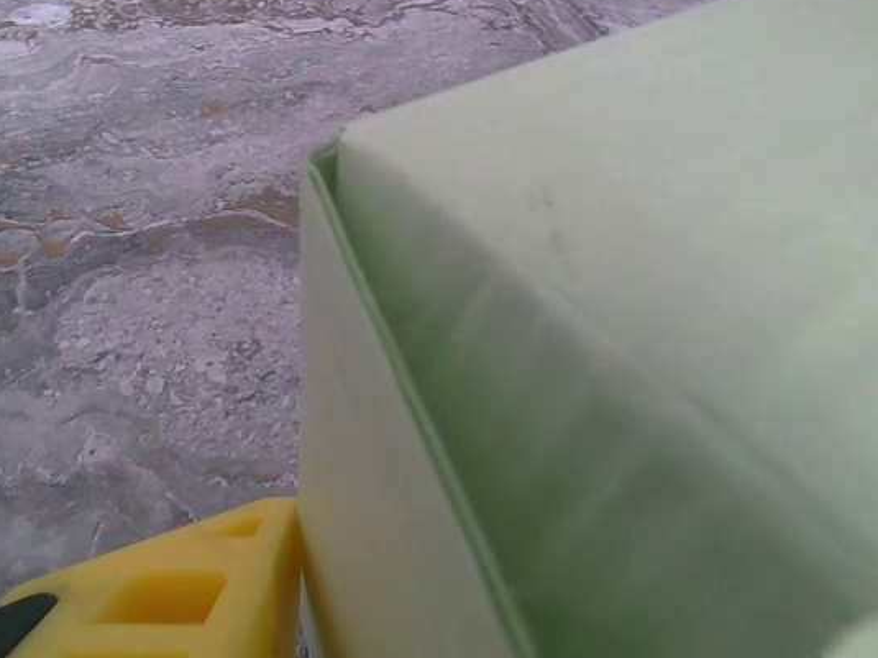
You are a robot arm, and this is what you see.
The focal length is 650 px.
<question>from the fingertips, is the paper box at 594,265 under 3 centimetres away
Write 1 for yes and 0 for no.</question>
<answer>0</answer>
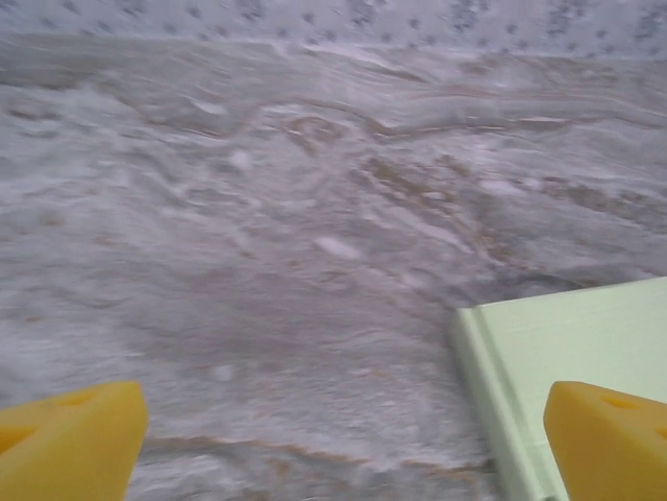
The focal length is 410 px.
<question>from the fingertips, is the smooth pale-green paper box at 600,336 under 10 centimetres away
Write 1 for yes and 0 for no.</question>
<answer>0</answer>
